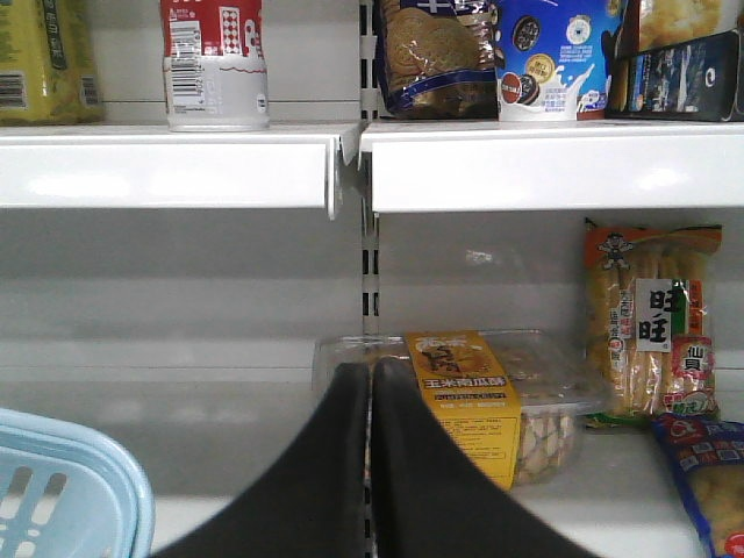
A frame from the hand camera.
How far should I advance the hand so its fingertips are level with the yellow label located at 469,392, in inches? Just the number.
10.6
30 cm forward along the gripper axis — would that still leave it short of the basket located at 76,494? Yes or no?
no
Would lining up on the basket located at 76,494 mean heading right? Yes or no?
no
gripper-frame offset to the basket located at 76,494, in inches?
left by 5.9, down by 5.8 and forward by 5.2
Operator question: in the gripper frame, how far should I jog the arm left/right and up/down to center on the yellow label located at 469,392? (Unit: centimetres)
right by 7.7 and down by 18.1
